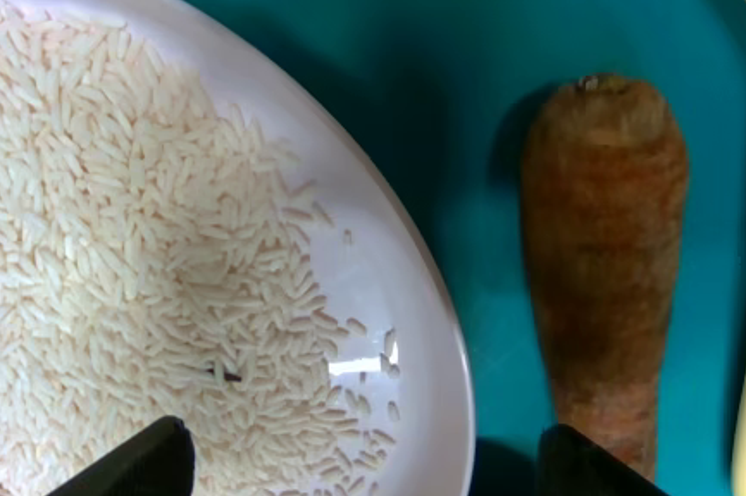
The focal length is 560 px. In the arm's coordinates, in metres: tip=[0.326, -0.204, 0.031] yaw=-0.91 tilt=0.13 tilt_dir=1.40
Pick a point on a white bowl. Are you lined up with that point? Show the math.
White bowl: at (378, 276)
Where the gripper would land: (373, 363)
Gap right in the picture ≈ 0.001 m
Gap up in the picture ≈ 0.021 m
Picture right, in the arm's axes = (cos(yaw), sin(yaw)) = (cos(-0.91), sin(-0.91)) = (0.614, -0.790)
Picture up, in the arm's axes = (-sin(yaw), cos(yaw)) = (0.790, 0.614)
Move = gap right × picture right + gap up × picture up = 0.001 × (0.614, -0.790) + 0.021 × (0.790, 0.614) = (0.017, 0.012) m
Target = tip + move = (0.326, -0.204) + (0.017, 0.012) = (0.343, -0.192) m
Distance to move = √(0.017² + 0.012²) = 0.021 m
Lined up (within 0.02 m)? 0.021 ≥ 0.02, so no
